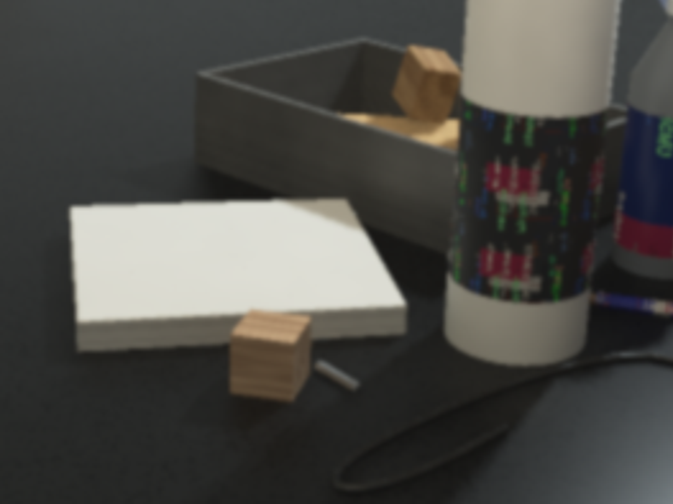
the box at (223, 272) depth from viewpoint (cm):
93
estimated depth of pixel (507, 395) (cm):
83
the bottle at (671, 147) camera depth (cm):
97
